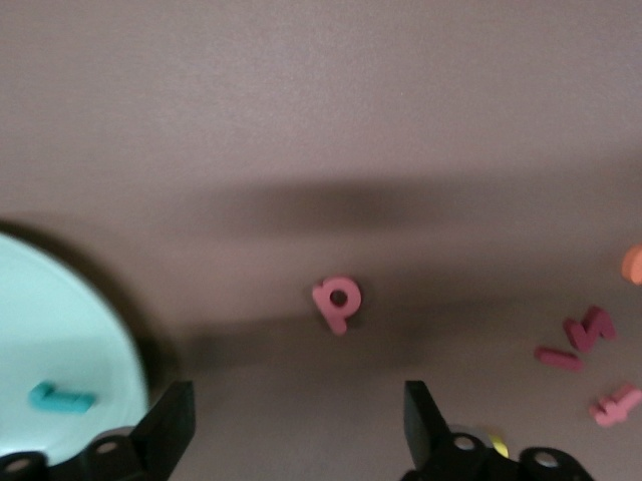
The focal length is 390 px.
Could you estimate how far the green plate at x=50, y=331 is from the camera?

8.8 in

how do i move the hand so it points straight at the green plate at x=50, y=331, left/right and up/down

5.9 in left, 0.3 in up

